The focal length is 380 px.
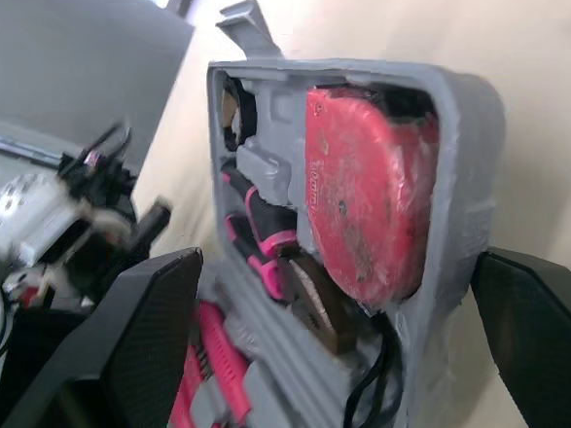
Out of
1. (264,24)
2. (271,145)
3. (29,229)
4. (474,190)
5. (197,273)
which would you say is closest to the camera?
(474,190)

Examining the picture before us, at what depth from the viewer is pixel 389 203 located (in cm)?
8.4

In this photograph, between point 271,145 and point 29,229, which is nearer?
point 271,145

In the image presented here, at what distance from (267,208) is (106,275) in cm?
15.2

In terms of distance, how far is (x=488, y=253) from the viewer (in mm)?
83

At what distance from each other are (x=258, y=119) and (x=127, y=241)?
14.9 centimetres

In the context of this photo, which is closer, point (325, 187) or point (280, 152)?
point (325, 187)

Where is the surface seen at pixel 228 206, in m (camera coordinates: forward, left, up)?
(0.242, 0.036, 0.005)

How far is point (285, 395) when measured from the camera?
169 mm

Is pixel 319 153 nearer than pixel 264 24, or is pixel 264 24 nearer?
pixel 319 153

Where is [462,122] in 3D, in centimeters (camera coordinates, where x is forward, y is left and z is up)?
(7.2, -3.3, 1.7)

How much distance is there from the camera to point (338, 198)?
0.11m

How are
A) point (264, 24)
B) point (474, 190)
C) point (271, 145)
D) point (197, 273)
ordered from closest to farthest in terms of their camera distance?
point (474, 190), point (197, 273), point (264, 24), point (271, 145)

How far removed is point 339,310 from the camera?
0.13 metres

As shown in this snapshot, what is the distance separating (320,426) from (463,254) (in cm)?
9.7

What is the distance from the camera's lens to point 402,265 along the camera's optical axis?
87 millimetres

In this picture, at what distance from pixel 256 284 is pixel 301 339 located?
5.1 cm

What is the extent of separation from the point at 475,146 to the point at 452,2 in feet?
0.40

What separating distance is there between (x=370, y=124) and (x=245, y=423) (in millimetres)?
168

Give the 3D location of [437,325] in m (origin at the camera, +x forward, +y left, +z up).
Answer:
(0.090, -0.036, -0.027)

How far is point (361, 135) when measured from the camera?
0.09 m

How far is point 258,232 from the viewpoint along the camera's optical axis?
17.8 cm

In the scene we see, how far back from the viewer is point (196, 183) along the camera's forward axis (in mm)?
390
